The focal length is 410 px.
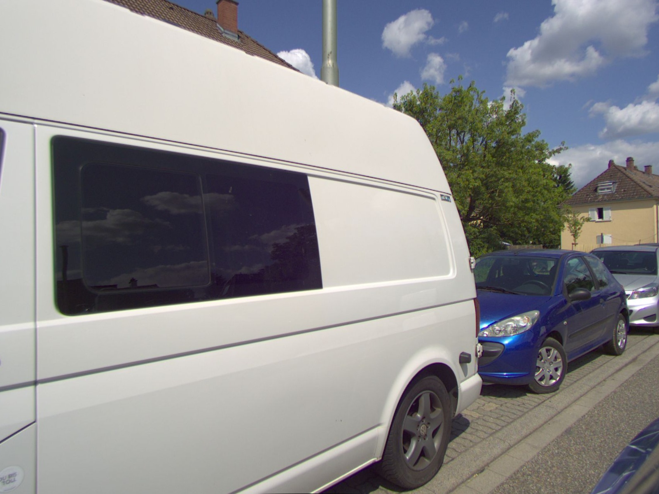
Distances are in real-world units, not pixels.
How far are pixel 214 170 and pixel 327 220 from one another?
0.60m

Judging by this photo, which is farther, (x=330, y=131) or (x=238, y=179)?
(x=330, y=131)

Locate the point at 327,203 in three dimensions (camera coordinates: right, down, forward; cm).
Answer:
(-1, -21, 206)

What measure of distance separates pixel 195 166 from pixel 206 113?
21cm

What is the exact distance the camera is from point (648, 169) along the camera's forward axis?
5047 cm

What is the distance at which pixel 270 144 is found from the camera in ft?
6.57

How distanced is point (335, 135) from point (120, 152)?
3.99ft

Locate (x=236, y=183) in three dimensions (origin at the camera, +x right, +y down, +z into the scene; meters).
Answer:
(-0.42, -0.27, 1.81)

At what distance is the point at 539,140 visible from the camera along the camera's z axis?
2297 centimetres

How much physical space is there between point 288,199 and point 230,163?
33cm

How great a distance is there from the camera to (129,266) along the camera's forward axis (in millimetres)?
1529

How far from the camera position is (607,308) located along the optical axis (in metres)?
5.36

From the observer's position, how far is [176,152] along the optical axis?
166 centimetres

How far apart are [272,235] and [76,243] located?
78 centimetres

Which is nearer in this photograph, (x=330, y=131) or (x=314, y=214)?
(x=314, y=214)

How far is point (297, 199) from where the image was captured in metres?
2.04

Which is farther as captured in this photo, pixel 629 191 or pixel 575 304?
pixel 629 191

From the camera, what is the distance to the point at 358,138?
2.48 metres

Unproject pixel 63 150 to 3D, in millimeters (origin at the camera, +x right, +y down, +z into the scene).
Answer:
(-938, -327, 1393)

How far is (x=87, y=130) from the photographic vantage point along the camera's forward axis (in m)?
1.41

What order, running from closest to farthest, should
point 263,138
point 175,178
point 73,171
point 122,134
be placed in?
1. point 73,171
2. point 122,134
3. point 175,178
4. point 263,138

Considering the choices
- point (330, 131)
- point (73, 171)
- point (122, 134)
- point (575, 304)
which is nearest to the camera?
point (73, 171)

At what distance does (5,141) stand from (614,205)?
5342 cm
